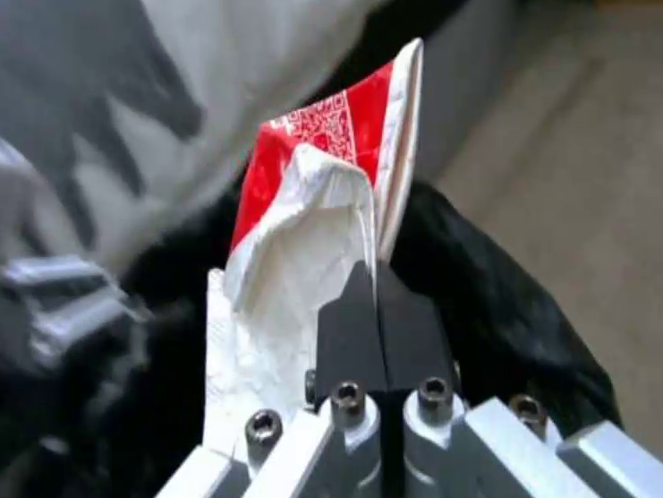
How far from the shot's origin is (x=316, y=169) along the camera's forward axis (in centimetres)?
17.9

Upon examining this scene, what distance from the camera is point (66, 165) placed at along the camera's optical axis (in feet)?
1.537

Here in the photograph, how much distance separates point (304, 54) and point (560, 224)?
1.496ft

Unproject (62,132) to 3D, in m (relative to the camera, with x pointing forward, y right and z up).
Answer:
(0.462, -0.282, 0.092)

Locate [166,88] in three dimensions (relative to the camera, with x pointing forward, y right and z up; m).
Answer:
(0.509, -0.190, 0.140)

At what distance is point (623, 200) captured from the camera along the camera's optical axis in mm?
690

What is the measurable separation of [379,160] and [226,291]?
0.081 meters

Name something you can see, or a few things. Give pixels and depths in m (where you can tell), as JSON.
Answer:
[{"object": "wrapper", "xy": [312, 217], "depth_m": 0.183}, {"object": "black bag", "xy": [500, 307]}]

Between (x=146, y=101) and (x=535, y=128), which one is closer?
(x=146, y=101)

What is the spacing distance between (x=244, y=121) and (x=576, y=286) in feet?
1.642

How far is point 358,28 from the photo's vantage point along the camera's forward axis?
26.94 inches

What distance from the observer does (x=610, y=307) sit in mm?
587

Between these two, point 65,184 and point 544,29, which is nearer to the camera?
point 65,184

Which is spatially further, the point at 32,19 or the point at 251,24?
the point at 251,24

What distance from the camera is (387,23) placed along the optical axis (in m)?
0.756

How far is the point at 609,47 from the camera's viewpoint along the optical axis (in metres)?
0.964

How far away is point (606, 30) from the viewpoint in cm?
100.8

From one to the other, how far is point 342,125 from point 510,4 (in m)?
1.039
